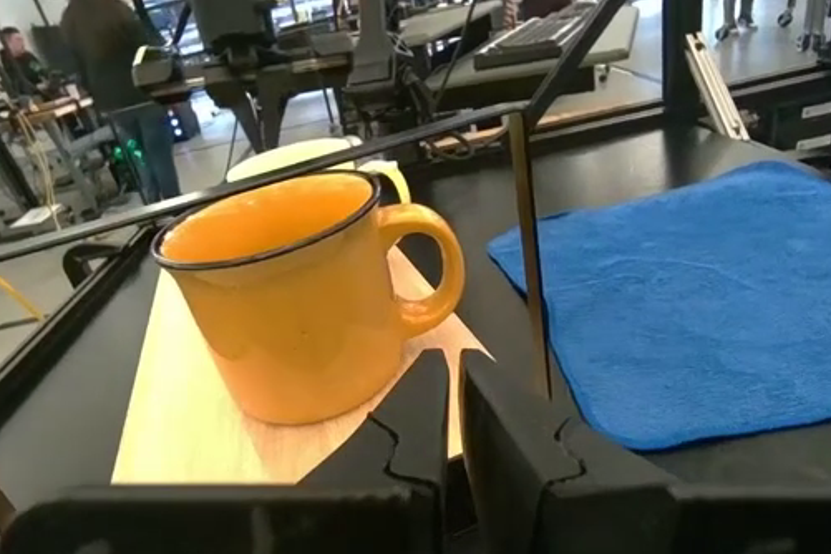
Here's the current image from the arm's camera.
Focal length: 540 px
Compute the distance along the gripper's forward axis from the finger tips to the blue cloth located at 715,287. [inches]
About 9.3 inches along the axis.
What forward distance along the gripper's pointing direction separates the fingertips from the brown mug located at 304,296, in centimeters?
11.2 centimeters from the fingertips.
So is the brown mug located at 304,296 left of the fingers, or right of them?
Left, judging by the image.
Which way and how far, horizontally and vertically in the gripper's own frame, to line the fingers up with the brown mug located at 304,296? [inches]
To center the brown mug located at 304,296 on the tool axis, the gripper moves 2.0 inches left and 1.0 inches down.
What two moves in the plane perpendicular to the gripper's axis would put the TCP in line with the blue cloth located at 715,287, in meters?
It's 0.196 meters right and 0.068 meters down in the gripper's frame.
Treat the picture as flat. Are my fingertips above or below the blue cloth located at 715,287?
The fingertips appear below the blue cloth located at 715,287 in the picture.
